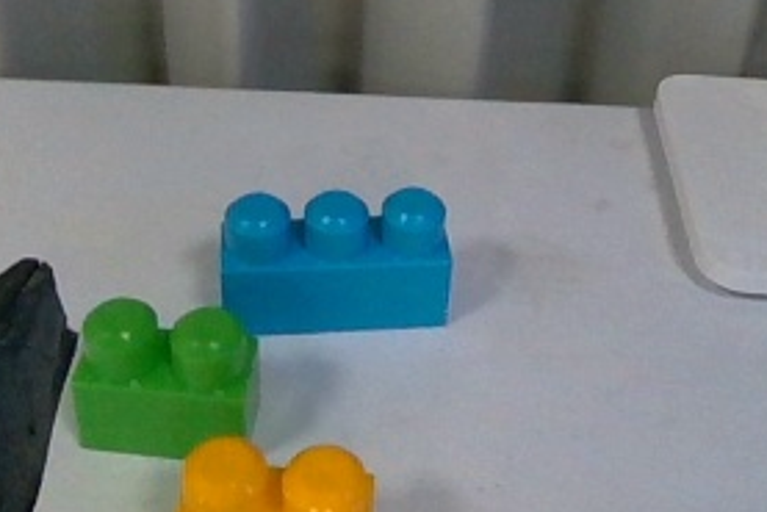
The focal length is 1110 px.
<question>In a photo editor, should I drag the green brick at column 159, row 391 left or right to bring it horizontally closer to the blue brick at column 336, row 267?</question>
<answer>right</answer>
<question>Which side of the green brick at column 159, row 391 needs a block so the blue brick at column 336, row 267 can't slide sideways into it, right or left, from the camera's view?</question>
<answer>right</answer>
